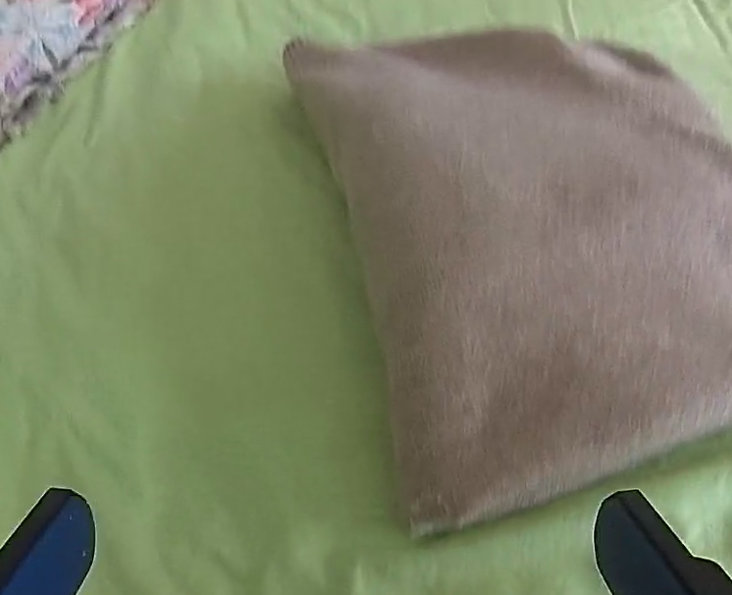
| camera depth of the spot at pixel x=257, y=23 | 50 centimetres |
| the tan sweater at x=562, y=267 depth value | 23 centimetres |
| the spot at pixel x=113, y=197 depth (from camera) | 39 centimetres |
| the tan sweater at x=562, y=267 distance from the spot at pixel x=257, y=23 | 40 centimetres |
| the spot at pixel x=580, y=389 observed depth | 20 centimetres |
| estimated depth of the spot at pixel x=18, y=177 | 42 centimetres |
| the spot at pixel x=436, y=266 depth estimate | 23 centimetres |
